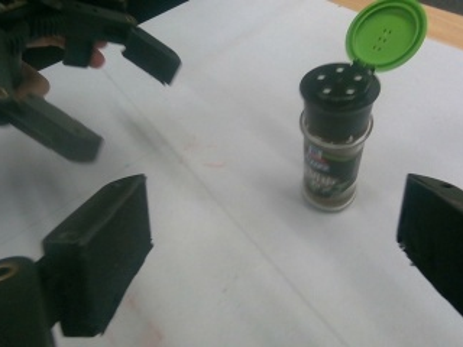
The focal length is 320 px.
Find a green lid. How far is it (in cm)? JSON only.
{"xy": [387, 31], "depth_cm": 17.0}
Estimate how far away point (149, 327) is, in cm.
20.7
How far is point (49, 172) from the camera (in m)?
0.305
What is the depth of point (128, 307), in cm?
21.6
